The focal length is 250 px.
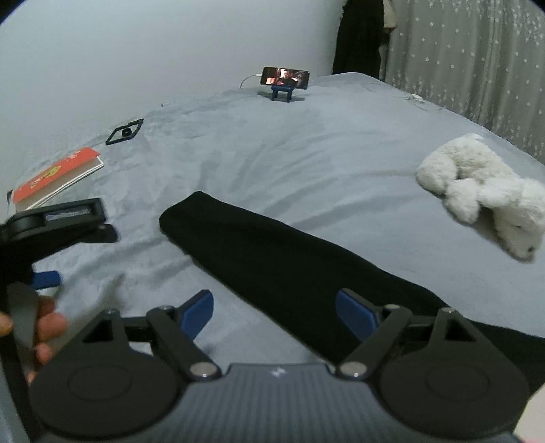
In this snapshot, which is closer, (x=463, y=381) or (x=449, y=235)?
(x=463, y=381)

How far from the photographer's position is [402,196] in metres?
0.358

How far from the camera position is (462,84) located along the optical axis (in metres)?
1.369

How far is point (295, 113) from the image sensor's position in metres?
0.630

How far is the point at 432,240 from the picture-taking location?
29.2 cm

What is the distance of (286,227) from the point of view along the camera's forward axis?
0.281m

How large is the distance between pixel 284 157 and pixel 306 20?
1828 millimetres

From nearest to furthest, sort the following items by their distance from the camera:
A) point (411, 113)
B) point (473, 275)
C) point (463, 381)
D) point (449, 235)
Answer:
point (463, 381) → point (473, 275) → point (449, 235) → point (411, 113)

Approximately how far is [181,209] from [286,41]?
70.68 inches

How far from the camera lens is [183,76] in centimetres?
117.1

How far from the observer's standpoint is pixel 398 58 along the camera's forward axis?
1.658m

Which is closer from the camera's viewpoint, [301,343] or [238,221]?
[301,343]

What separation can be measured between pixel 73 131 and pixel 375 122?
135.9 centimetres

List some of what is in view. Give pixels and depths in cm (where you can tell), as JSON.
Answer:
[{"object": "phone", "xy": [285, 76], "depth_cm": 73.5}, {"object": "grey bed", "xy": [307, 143], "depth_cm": 48.1}, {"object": "black sleeve", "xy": [273, 252], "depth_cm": 26.1}, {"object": "plush toy", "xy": [484, 191], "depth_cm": 29.3}, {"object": "book", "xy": [58, 177]}]

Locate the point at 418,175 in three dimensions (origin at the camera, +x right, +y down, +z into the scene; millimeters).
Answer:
(252, -108, 399)

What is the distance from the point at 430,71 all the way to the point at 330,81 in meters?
1.276

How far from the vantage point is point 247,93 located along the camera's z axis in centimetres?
79.8

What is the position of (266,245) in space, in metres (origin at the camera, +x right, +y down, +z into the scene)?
(-0.013, 0.010, 0.267)
